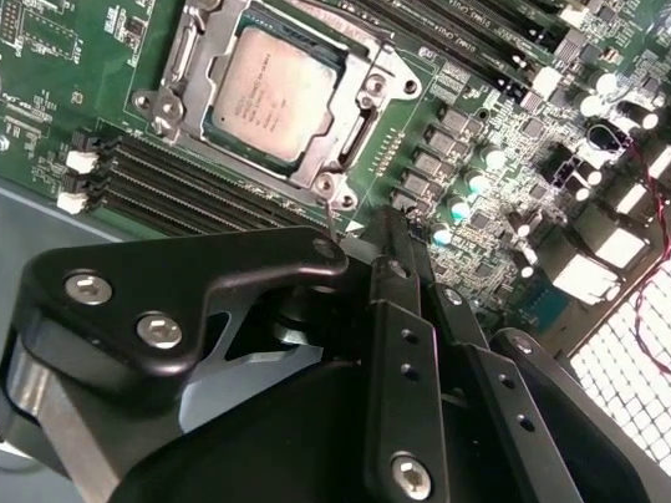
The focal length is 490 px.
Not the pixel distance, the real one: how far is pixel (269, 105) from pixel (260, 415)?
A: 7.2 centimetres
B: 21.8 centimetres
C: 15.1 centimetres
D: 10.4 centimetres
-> C: 15.1 centimetres
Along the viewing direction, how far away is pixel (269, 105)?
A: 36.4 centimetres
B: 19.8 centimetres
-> B: 19.8 centimetres
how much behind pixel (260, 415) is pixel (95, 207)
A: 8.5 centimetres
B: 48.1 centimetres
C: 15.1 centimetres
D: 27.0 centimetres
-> C: 15.1 centimetres
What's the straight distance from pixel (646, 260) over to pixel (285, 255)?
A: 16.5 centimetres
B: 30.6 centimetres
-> A: 16.5 centimetres
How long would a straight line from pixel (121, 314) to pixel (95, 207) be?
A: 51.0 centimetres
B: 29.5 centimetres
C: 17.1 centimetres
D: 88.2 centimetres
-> C: 17.1 centimetres
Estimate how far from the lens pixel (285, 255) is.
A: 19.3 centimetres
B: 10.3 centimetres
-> B: 10.3 centimetres
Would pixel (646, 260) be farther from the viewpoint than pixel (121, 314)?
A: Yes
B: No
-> A: Yes
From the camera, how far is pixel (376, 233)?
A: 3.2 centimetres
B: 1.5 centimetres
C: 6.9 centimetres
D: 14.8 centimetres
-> D: 14.8 centimetres
